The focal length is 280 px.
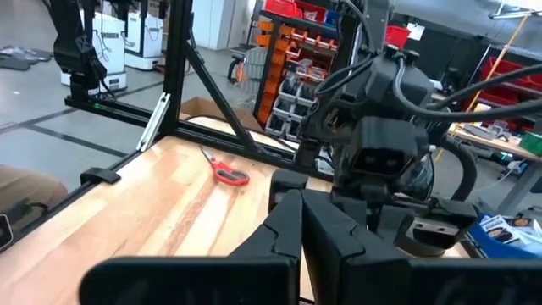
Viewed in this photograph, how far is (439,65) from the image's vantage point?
12.761 ft

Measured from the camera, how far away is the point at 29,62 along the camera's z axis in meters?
3.094

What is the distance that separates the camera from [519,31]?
383.5cm

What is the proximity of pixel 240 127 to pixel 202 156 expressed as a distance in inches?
4.48

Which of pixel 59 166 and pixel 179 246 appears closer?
pixel 179 246

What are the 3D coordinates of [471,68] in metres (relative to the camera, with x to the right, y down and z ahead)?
(2.797, -1.201, 3.833)

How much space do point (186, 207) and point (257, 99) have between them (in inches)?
86.04

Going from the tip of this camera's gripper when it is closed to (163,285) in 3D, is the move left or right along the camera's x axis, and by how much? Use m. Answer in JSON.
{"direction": "left", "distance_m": 0.025}

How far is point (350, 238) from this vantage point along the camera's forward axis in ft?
0.218

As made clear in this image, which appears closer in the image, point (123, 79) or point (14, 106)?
point (14, 106)

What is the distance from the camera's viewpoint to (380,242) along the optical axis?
0.065 meters

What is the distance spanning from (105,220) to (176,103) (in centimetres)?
34.0

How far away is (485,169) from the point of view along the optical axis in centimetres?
354.1

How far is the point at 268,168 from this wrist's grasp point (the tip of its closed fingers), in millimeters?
573

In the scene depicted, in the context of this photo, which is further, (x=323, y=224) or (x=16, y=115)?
(x=16, y=115)

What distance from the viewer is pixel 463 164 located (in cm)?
48.2

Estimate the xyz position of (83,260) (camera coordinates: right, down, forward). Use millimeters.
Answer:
(-239, 135, 345)

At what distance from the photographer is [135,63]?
12.047 feet

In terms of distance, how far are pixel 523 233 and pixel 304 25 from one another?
219.5 centimetres

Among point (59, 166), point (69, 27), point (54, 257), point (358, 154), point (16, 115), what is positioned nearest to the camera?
point (358, 154)

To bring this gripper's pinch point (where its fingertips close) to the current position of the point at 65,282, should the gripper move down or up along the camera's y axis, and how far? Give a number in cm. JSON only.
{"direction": "down", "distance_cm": 13.1}

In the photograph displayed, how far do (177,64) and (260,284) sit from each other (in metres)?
0.661

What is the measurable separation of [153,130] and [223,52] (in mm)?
4897

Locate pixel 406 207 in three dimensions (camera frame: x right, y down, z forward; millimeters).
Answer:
(120, 48, 245)

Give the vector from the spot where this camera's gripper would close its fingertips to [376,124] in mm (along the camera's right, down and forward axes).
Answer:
(78, -44, 125)

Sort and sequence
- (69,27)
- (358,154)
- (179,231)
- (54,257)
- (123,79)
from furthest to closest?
1. (123,79)
2. (69,27)
3. (179,231)
4. (54,257)
5. (358,154)

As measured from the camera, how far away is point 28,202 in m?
0.367
